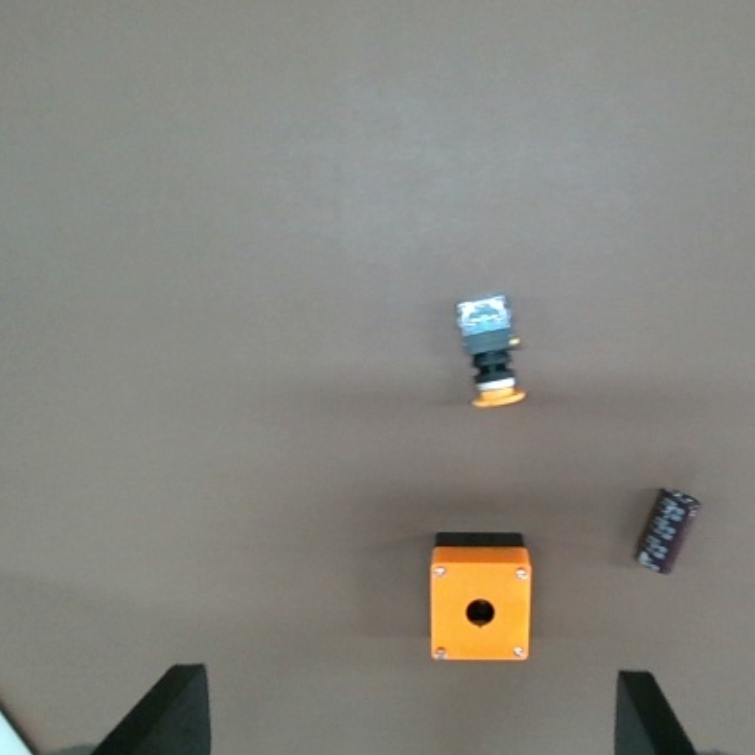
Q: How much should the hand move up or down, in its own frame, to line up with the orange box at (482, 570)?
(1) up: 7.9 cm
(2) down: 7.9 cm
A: 2
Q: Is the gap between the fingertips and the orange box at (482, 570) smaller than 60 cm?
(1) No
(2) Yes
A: 2
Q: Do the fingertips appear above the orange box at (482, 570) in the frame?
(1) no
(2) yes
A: 1
